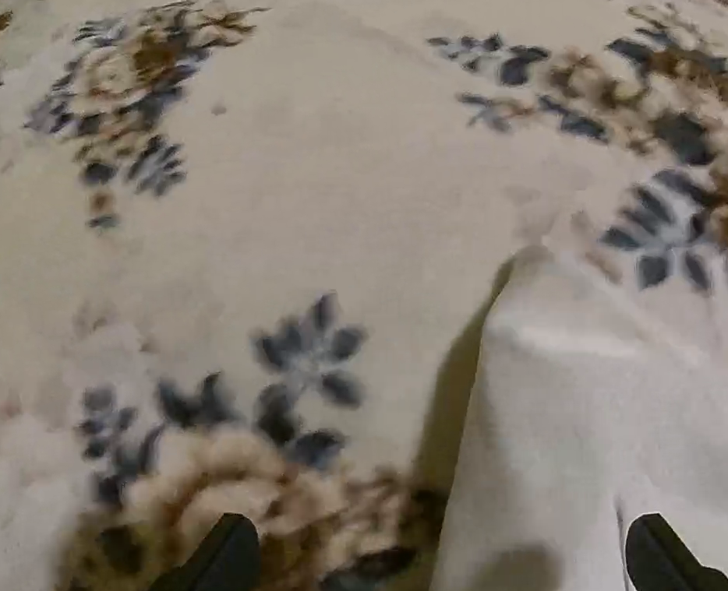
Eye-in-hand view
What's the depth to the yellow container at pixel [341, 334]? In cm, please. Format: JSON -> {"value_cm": null}
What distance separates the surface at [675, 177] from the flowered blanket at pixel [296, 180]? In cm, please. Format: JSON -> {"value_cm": 22.1}
